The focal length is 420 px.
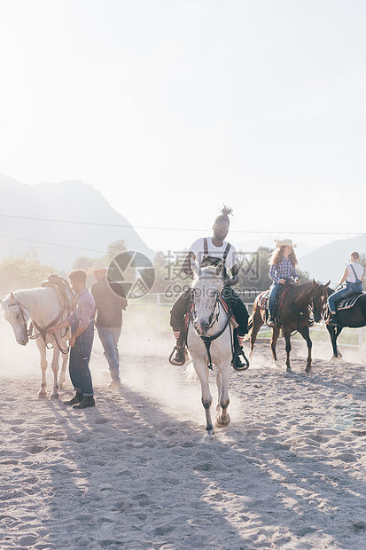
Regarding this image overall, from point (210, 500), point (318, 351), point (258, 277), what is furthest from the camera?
point (258, 277)

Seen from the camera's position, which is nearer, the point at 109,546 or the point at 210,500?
the point at 109,546

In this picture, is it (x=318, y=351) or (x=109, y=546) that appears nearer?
(x=109, y=546)

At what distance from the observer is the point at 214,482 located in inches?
154

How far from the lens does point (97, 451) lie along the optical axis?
15.5 feet

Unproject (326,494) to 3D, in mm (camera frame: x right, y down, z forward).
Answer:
(1229, 1877, 3611)

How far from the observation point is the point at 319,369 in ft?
31.4

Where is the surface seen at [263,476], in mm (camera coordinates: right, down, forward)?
(770, 1924, 4027)

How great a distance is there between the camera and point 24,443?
16.1 ft

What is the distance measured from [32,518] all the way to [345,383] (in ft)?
21.2

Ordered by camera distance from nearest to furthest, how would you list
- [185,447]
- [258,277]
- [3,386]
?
[185,447] < [3,386] < [258,277]

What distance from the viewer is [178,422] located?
5836 mm

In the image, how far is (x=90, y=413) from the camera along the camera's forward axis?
20.4ft

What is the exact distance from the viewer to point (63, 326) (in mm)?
6688

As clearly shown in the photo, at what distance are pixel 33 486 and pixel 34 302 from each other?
3.68 m

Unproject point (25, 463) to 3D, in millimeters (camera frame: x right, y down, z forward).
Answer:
(-1625, 1940, 4348)

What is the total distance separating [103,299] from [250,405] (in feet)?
10.3

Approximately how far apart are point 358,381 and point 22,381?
6682mm

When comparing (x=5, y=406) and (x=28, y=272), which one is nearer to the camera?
(x=5, y=406)

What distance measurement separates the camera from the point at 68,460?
4.44 metres

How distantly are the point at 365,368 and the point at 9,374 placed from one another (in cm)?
803

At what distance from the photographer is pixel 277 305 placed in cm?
974

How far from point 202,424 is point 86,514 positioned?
2632 millimetres
